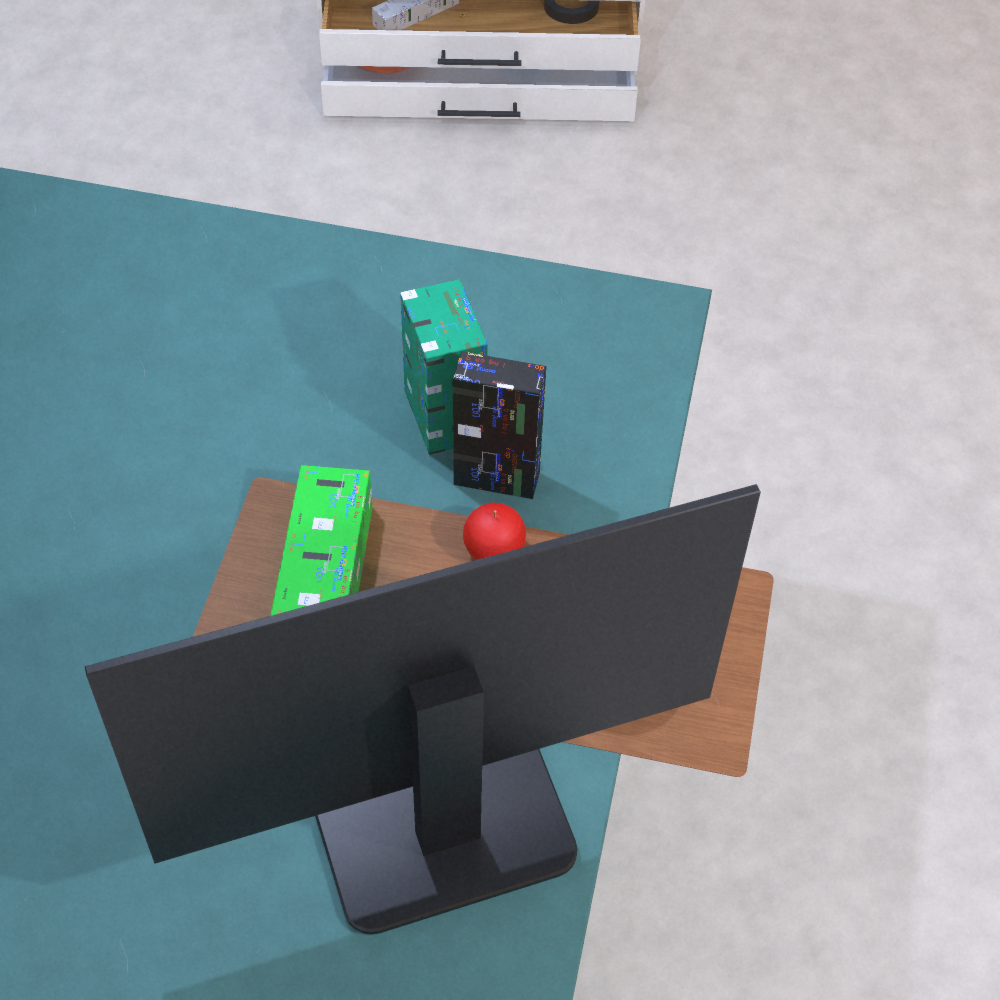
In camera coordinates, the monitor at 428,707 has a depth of four feet.
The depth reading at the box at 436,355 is five feet.
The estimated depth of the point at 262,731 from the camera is four feet.
